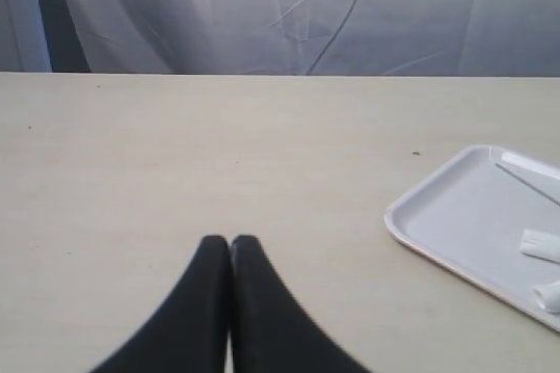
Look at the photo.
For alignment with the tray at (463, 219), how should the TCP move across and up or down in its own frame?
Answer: 19.2 cm right / 14.1 cm down
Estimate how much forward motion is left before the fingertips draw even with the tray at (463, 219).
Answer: 26.8 cm
